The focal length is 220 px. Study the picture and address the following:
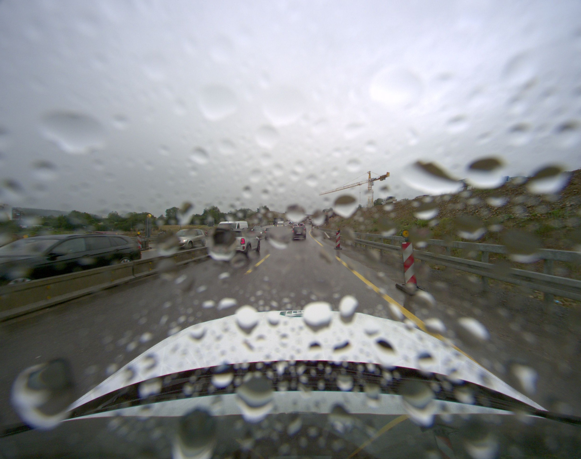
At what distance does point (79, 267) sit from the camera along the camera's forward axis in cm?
481

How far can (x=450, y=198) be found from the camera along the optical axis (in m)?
20.3

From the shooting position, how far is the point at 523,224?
10212 mm

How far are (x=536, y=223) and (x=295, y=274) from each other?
10.5 metres

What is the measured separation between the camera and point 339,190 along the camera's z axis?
604 inches

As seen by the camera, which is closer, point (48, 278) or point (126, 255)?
point (48, 278)

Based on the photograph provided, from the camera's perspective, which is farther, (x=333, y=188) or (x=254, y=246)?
(x=333, y=188)

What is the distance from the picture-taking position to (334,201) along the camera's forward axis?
1543cm

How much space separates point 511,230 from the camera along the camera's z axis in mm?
9168

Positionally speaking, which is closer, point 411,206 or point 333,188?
point 333,188

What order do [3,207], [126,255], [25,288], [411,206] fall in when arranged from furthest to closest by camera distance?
[411,206]
[3,207]
[126,255]
[25,288]

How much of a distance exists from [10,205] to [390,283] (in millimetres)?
15289

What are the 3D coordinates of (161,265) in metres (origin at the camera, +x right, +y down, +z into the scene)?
(-5.37, 1.46, 8.73)

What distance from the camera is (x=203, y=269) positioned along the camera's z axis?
1048 cm

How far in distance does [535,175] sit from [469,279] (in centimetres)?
1388

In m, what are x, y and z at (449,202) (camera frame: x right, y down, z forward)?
(13.52, -2.19, 19.02)

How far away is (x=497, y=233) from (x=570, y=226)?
278 centimetres

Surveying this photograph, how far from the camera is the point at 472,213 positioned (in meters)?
14.8

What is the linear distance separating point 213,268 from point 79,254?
610 centimetres

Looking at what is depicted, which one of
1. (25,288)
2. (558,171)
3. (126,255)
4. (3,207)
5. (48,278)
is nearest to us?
(25,288)

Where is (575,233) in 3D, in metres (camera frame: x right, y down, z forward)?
(10.38, 0.19, 8.04)

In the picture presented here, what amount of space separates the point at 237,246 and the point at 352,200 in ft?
28.5

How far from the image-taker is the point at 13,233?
371 inches
